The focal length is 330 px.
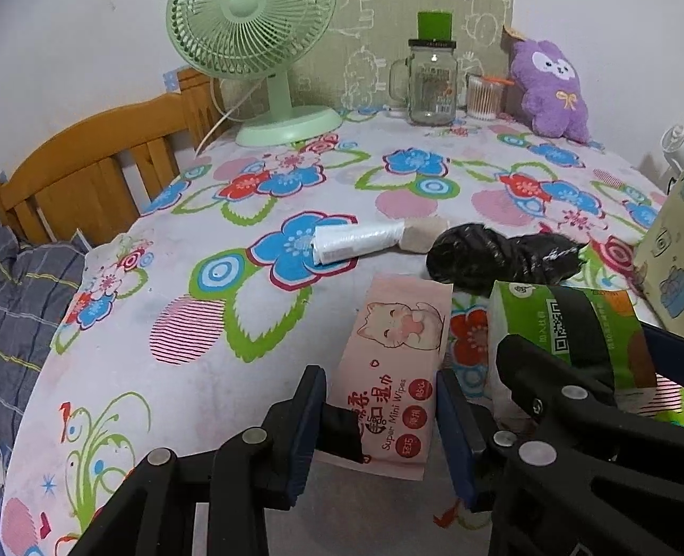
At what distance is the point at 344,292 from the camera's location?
0.201 metres

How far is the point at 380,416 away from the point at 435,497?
0.155 ft

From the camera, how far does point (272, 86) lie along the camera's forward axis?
43.2 centimetres

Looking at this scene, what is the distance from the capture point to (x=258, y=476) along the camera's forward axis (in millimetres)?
67

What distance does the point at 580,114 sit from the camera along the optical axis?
392mm

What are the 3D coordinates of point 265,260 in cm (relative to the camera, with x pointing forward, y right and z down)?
(23.3, -5.6, -1.3)

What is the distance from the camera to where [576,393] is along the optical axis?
6.0 centimetres

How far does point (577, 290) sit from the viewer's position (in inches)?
4.48

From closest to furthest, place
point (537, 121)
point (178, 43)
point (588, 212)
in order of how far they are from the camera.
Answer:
1. point (588, 212)
2. point (178, 43)
3. point (537, 121)

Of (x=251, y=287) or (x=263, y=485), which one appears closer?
(x=263, y=485)

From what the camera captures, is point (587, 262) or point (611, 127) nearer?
point (587, 262)

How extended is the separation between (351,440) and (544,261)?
147 mm

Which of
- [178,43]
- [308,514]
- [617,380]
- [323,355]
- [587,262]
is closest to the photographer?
[617,380]

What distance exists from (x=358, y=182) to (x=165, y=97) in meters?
0.484

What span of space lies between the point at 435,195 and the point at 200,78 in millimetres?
488

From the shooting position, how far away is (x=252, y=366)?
0.167 m

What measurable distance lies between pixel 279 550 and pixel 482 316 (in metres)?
0.159

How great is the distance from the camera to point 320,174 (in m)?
0.334

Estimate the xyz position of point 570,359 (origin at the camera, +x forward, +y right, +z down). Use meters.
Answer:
(0.097, 0.084, 0.030)

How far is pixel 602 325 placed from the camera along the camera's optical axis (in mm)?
100

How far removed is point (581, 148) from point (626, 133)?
35.3 cm

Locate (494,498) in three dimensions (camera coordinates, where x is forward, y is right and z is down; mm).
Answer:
(56, 34, 51)

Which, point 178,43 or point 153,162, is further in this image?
point 153,162
